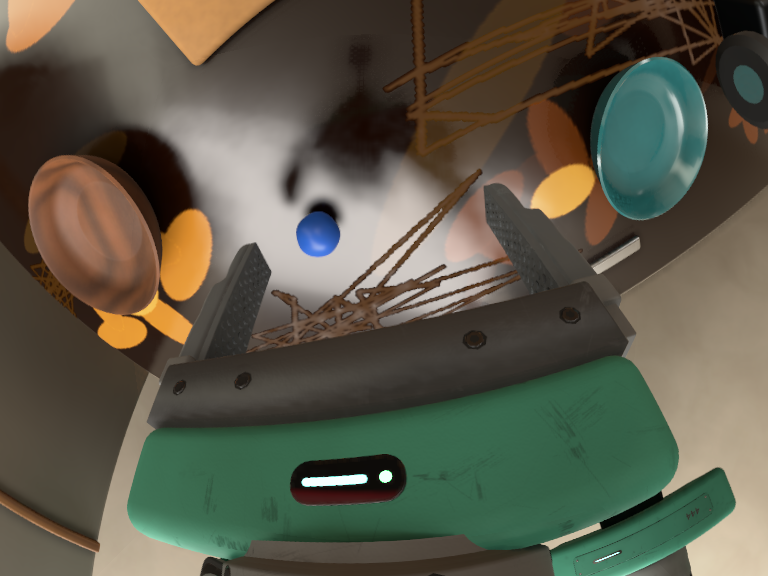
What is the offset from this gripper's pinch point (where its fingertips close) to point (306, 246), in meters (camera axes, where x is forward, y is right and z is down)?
(0.025, -0.036, 0.005)

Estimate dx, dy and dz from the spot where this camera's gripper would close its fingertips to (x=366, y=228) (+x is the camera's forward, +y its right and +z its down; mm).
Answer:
(48, -4, -9)

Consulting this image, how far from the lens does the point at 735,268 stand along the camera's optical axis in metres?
0.913

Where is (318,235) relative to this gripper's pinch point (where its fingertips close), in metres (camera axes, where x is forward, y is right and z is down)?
(0.022, -0.029, -0.001)

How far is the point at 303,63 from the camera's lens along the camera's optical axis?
0.132 meters

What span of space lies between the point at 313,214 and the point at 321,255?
0.024 metres

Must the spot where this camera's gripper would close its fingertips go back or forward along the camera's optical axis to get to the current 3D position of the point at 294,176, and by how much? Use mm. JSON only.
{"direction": "forward", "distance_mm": 22}

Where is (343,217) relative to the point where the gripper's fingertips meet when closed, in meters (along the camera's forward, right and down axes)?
(0.042, -0.018, -0.015)

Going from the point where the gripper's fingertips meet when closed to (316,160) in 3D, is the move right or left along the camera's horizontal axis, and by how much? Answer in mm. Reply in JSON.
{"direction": "left", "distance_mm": 31}

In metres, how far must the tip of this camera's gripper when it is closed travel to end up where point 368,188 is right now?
0.043

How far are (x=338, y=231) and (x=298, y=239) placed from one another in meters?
0.023

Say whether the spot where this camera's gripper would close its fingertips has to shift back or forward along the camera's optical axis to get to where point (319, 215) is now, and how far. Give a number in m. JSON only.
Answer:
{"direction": "forward", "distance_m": 0.026}

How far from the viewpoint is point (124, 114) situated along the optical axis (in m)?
0.129

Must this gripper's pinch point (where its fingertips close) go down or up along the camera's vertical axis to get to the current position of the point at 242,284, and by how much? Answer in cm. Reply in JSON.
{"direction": "down", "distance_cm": 2.6}

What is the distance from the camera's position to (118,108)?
0.413 feet

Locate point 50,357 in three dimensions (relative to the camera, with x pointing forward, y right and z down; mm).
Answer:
(308, -530, 111)

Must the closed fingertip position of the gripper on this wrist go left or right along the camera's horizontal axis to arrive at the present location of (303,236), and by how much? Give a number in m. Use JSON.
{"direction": "left", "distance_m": 0.038}

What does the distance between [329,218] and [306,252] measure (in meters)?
0.023

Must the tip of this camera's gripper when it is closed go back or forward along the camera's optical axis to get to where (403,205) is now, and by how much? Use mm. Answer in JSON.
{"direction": "forward", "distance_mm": 39}

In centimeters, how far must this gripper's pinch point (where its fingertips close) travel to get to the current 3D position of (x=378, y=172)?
4.5
